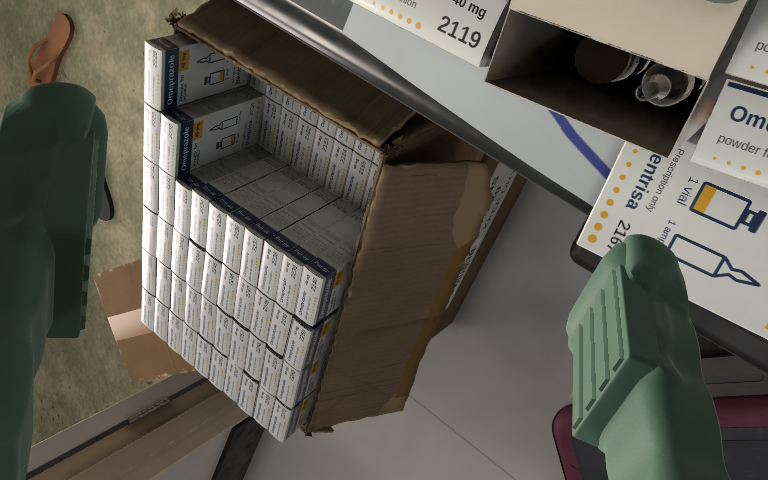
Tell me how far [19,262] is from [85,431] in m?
1.283

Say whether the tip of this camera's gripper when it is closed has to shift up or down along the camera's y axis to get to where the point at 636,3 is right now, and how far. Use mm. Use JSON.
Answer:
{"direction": "up", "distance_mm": 63}

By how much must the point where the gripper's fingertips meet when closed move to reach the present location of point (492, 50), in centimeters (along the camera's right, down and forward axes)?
(4.1, -6.0, 8.4)

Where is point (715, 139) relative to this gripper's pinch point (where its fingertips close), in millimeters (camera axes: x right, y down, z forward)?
(99, -25, 50)

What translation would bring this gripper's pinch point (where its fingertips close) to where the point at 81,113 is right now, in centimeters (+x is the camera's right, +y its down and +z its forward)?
(-4.7, -1.8, -2.6)

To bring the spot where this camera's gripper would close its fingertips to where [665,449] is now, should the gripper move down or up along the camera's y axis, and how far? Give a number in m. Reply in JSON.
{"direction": "down", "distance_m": 0.034}

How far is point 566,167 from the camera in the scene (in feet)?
1.081

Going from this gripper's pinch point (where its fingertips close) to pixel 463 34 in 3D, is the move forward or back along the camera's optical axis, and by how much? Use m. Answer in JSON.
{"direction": "forward", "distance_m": 0.081}

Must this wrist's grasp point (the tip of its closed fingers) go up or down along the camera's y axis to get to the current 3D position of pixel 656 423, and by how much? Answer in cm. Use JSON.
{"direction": "down", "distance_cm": 3.2}

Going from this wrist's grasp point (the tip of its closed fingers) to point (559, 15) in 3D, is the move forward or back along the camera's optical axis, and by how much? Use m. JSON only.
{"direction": "forward", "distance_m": 0.062}

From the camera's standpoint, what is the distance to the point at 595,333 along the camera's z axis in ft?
0.421

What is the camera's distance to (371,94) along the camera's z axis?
0.578 meters

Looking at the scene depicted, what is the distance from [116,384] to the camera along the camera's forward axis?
71.74 inches

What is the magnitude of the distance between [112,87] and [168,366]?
0.736 metres

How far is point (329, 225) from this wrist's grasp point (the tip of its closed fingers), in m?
0.540

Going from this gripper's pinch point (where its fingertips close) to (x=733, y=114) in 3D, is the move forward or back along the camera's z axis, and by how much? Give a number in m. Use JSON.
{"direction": "forward", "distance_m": 0.046}

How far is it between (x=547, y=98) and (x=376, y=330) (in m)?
0.513

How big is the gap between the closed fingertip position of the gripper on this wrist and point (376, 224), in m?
0.460

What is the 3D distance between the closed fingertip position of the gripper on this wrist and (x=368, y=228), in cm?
46.0

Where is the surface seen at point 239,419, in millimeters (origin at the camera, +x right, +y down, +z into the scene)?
(-312, 388, 1404)
